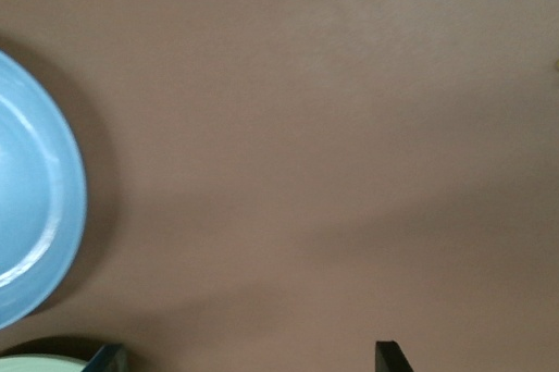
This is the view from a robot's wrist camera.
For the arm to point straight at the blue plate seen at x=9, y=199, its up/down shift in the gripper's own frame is 0.043 meters up.
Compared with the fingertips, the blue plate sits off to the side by 0.169 meters left.
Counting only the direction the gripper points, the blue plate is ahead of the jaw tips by 0.123 meters.
